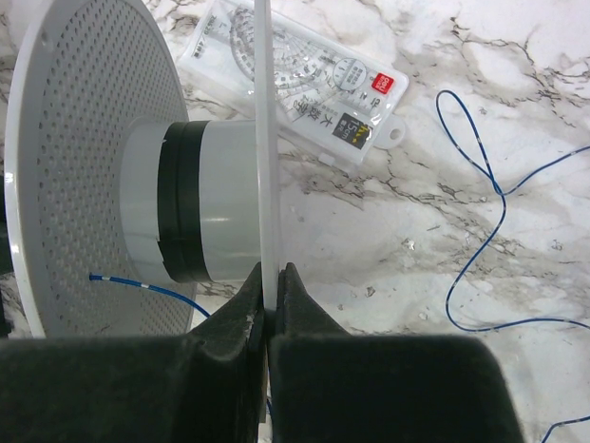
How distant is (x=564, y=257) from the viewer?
0.827 feet

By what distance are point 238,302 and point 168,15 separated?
306 millimetres

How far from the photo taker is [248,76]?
29.8 centimetres

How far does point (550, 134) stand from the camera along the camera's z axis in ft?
0.835

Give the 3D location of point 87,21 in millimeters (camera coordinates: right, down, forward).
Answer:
(-70, -68, 124)

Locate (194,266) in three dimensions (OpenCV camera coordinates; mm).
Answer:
(-43, 19, 160)

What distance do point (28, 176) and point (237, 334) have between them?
0.070 metres

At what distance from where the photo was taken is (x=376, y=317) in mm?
278

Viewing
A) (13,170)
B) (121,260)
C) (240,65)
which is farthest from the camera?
(240,65)

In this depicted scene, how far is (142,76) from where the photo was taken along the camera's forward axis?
0.165 meters

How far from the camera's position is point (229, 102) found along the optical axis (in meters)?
0.302

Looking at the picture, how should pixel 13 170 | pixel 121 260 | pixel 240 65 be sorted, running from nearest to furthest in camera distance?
pixel 13 170 → pixel 121 260 → pixel 240 65

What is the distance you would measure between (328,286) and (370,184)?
8.3cm

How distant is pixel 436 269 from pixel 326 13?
21.2cm

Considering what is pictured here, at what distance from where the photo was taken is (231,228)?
14.8 centimetres

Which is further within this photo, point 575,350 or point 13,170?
point 575,350

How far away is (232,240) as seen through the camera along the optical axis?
0.150m

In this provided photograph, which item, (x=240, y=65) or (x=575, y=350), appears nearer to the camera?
(x=575, y=350)

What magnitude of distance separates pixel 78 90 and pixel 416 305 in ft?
0.799

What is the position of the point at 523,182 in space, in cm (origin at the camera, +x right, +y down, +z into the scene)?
(15.9, -2.7, 25.7)

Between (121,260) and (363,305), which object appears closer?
(121,260)

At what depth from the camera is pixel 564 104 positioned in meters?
0.253
